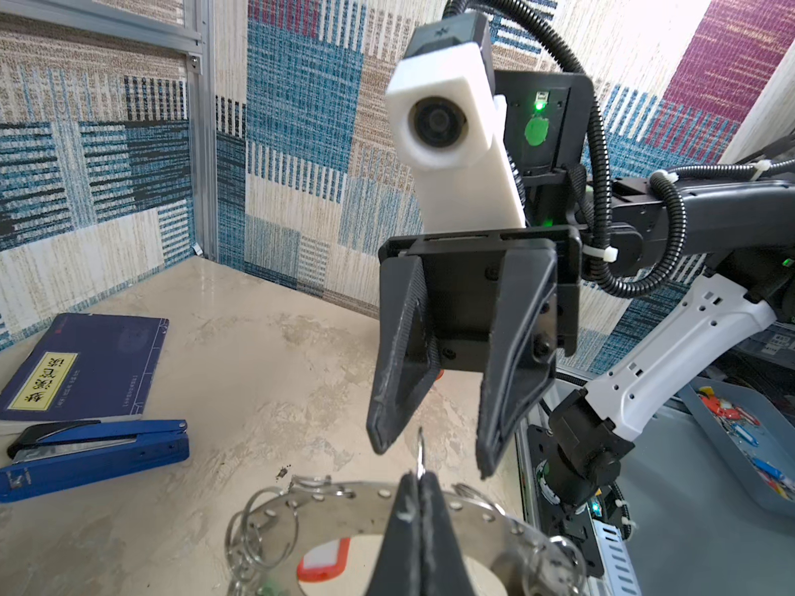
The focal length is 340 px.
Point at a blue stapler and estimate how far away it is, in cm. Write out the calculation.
Location: (67, 453)
Edge pixels: (74, 421), (89, 483)
Size in the image = √((89 − 74)² + (483 − 421)²) = 64 px
Actual size ≈ 6.4 cm
Depth = focal length × actual size ÷ size in the image = 340 × 6.4 ÷ 64 = 34.0 cm
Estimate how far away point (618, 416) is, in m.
0.39
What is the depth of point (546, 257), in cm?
14.0
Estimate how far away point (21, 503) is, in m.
0.32
